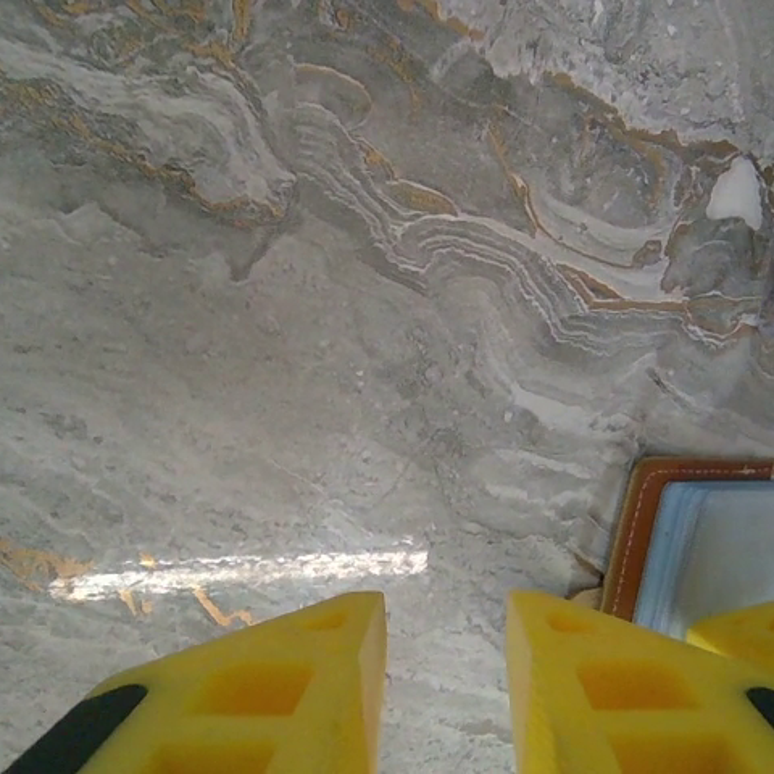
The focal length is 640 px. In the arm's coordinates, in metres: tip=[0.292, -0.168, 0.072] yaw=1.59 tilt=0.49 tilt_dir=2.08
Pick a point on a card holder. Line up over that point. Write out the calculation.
Card holder: pixel (647, 534)
Going straight down, the gripper lands at: (336, 488)
Gap right in the picture ≈ 0.090 m
Gap up in the picture ≈ -0.028 m
Picture right, in the arm's axes = (cos(yaw), sin(yaw)) = (cos(1.59), sin(1.59)) = (-0.019, 1.000)
Picture up, in the arm's axes = (-sin(yaw), cos(yaw)) = (-1.000, -0.019)
Move = gap right × picture right + gap up × picture up = 0.090 × (-0.019, 1.000) + (-0.028) × (-1.000, -0.019) = (0.026, 0.091) m
Goal = tip + move = (0.292, -0.168) + (0.026, 0.091) = (0.318, -0.077) m
Distance to move = √(0.026² + 0.091²) = 0.095 m
Already lined up (within 0.02 m)? 0.095 ≥ 0.02, so no
